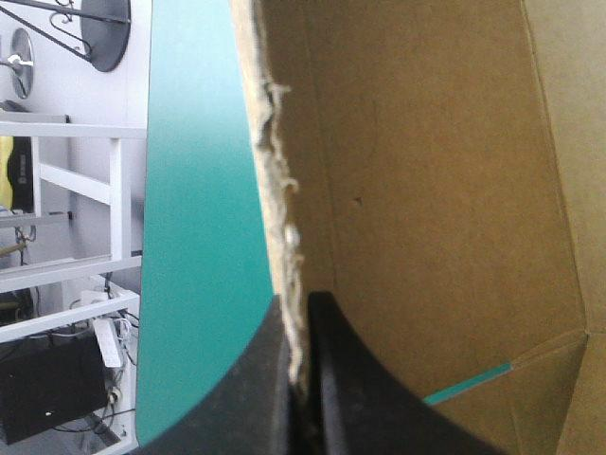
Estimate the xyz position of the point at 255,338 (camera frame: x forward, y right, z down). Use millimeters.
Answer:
(93, -9, 27)

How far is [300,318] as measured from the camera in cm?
10.0

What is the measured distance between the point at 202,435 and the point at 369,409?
0.024m

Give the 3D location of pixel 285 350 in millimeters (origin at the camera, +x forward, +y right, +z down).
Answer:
(88, -3, 27)

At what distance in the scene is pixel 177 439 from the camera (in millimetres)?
63

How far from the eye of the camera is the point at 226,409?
70 millimetres

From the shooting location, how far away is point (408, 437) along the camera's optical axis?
2.39 inches

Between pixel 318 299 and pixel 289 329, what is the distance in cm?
1.7

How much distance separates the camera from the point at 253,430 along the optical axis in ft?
0.209

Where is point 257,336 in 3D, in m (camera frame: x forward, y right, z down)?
(0.094, -0.009, 0.026)

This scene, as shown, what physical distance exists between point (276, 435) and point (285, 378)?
1.7cm

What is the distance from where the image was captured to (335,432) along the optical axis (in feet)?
0.208

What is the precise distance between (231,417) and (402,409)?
0.025 m

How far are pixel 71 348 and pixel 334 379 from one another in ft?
8.466

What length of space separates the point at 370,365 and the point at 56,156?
11.237 feet

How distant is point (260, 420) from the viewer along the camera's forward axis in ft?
0.218

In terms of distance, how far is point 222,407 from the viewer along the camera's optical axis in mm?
71

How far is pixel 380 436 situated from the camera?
0.201 ft
